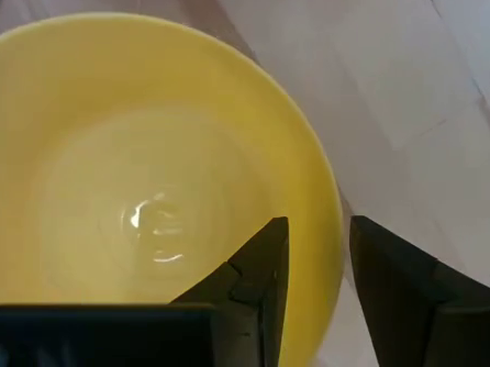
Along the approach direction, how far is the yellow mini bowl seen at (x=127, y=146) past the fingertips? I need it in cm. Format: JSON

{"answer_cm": 2.4}

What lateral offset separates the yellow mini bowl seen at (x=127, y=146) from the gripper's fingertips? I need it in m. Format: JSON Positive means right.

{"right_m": -0.068}

